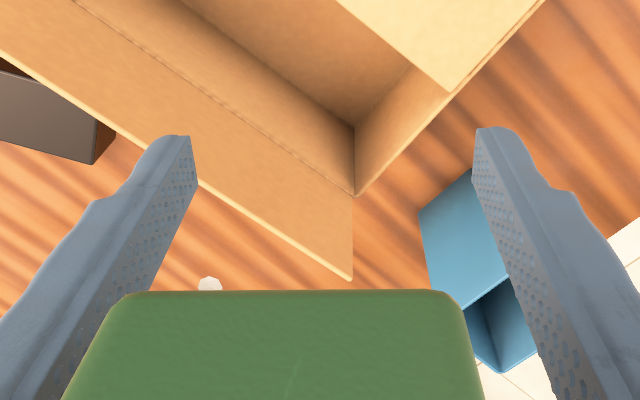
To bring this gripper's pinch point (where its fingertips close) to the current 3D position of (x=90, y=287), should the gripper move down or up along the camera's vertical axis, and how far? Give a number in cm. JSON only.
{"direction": "down", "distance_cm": 2.8}

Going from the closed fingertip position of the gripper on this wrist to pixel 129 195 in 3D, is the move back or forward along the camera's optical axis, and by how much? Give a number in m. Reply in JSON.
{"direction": "back", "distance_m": 0.034}

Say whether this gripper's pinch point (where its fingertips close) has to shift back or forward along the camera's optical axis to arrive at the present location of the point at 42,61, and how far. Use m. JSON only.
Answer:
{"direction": "forward", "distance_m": 0.067}

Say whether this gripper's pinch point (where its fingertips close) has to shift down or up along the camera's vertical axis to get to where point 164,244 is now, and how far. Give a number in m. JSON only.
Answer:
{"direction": "down", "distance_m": 0.023}

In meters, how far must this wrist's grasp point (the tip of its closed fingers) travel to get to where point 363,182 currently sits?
0.171

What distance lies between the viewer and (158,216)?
138 mm

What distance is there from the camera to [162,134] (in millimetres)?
254

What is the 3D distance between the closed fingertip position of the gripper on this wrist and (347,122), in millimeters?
254

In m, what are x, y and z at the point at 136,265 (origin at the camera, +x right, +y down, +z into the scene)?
(-0.039, 0.014, 0.122)

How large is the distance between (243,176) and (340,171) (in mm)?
90

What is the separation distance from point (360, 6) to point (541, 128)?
199 mm

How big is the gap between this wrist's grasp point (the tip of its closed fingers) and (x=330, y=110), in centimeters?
25.1

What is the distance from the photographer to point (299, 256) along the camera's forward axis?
1.590 feet

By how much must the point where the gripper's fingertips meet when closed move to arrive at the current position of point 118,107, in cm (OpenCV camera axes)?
(-9.0, -2.7, 7.9)

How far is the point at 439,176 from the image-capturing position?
44.1 centimetres

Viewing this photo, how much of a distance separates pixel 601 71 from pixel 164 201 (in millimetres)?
352

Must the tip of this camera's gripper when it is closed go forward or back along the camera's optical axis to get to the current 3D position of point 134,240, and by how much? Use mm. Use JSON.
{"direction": "back", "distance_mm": 45}

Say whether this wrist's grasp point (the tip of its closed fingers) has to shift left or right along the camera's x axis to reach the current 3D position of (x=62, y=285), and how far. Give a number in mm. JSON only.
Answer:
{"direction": "left", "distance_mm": 50}

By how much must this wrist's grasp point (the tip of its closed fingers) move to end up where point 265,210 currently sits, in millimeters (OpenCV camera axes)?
(-28, 17, 97)

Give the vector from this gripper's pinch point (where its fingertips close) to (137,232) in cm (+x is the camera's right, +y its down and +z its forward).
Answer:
(-4.3, 1.9, -4.3)
